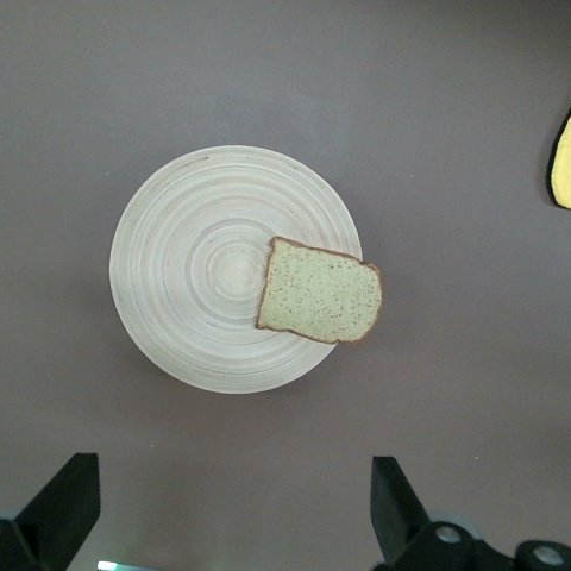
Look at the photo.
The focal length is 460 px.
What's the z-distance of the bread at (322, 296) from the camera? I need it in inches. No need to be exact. 22
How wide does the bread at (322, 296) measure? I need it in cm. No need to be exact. 14
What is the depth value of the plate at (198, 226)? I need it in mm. 558
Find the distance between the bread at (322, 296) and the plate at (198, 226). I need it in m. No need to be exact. 0.17
